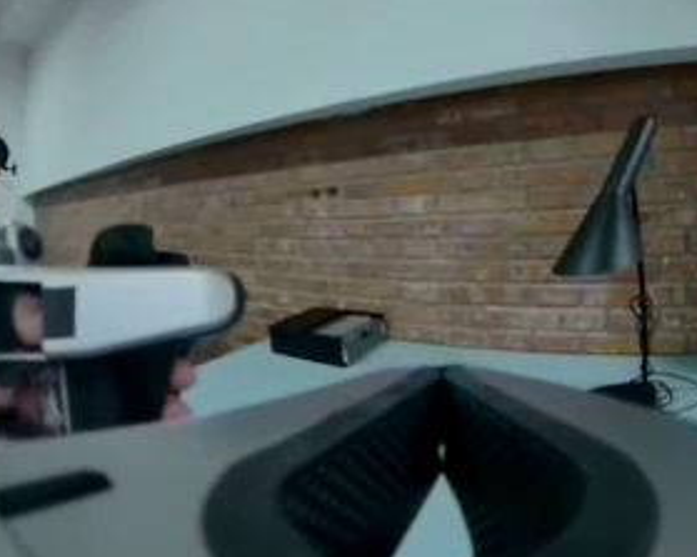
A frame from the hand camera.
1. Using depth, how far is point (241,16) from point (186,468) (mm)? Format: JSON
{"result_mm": 1373}
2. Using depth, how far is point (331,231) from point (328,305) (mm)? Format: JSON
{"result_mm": 235}
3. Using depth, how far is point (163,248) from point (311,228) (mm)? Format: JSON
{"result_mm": 985}
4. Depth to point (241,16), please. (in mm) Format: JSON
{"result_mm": 1064}
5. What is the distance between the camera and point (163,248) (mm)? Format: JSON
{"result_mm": 1809}
